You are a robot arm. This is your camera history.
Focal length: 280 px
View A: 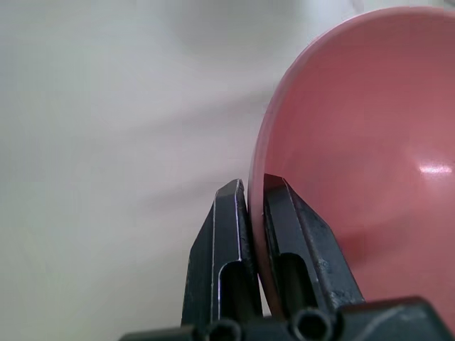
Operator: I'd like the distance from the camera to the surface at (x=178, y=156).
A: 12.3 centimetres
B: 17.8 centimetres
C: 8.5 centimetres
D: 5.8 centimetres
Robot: B
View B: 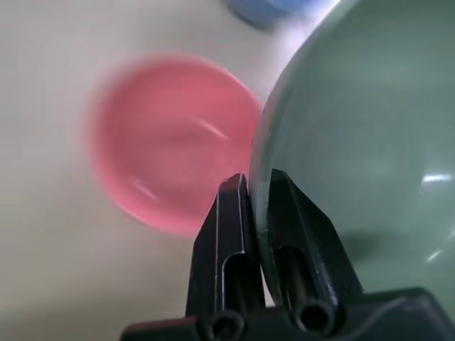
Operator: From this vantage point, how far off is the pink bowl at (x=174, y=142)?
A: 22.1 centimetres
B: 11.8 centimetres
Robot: A
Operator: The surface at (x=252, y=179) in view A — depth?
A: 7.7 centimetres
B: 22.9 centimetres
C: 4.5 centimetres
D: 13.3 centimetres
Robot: A
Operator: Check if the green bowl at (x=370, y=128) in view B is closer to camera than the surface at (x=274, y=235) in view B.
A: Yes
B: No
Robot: B
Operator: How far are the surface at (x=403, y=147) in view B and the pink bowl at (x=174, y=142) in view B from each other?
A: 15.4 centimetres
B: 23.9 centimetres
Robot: A
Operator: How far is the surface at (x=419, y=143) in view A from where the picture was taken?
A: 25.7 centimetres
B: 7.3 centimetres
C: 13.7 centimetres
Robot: C
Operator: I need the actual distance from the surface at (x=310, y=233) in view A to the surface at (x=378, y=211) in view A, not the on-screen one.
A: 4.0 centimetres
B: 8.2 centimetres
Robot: B
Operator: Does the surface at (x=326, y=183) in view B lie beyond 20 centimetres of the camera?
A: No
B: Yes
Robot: A
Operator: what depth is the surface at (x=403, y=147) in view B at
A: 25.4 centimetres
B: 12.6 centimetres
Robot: B
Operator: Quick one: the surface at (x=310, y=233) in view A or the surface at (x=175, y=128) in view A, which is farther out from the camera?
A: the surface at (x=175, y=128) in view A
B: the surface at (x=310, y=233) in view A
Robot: A
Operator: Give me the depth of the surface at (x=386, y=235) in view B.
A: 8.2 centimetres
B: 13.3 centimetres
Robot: B
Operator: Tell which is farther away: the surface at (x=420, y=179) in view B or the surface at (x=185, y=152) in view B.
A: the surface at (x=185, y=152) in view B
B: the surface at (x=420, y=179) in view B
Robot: A
